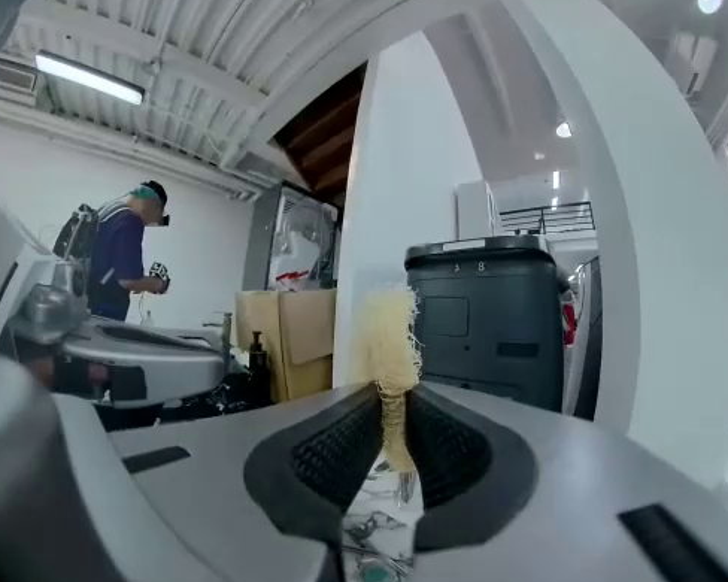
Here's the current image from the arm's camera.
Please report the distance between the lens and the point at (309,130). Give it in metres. Roughly 1.964 m.
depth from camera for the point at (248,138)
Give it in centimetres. About 206.7 cm.
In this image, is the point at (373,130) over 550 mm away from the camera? yes
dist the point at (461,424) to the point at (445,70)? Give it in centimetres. 383.9 cm
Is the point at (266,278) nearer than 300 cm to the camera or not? yes
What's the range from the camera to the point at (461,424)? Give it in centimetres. Roughly 6.5 cm from the viewpoint.
